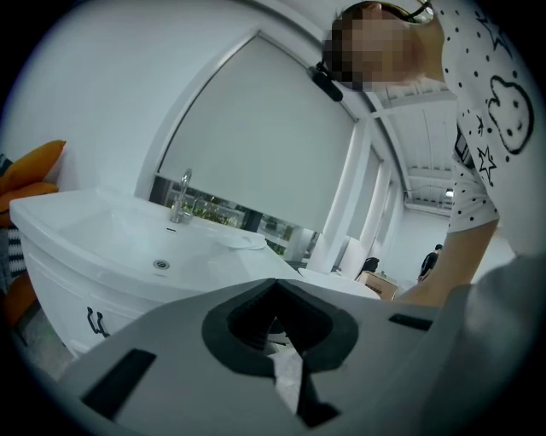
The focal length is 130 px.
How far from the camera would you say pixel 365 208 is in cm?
176.3

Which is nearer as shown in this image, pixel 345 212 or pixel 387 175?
pixel 345 212

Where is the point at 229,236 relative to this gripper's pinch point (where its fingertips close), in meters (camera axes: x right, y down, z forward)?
(-0.228, 0.041, 0.515)

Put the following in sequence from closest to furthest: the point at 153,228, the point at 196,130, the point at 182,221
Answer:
the point at 153,228, the point at 182,221, the point at 196,130

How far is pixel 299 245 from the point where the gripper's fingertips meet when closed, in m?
1.602

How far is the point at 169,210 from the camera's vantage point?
0.531m

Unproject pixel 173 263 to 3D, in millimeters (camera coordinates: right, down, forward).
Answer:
(-322, 150, 345)

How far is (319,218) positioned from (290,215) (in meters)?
0.378

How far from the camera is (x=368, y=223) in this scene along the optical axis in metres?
1.814

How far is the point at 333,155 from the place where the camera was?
1213mm

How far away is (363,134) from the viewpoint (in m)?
1.215

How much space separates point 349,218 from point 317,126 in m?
1.012

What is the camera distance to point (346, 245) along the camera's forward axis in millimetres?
1994

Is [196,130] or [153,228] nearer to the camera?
[153,228]

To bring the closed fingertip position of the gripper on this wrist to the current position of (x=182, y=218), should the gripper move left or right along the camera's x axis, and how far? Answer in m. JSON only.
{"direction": "left", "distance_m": 0.437}

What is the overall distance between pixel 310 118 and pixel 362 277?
2.069m

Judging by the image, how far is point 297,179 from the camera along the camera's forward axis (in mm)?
1058

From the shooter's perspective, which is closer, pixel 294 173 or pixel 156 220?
pixel 156 220

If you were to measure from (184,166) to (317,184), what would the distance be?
3.597ft

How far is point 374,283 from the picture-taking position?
1.354 m

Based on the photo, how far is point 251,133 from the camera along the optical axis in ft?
2.627

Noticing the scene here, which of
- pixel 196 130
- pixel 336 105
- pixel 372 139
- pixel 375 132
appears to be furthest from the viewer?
pixel 372 139

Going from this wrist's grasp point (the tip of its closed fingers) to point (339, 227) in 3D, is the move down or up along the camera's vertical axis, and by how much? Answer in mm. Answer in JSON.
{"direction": "down", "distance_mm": 54}

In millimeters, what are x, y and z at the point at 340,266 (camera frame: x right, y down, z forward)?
(1158, 832, 1976)

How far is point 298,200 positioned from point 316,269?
2.591 ft

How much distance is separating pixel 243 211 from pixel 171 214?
666 mm

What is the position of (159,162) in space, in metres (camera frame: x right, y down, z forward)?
(-0.679, -0.332, 0.585)
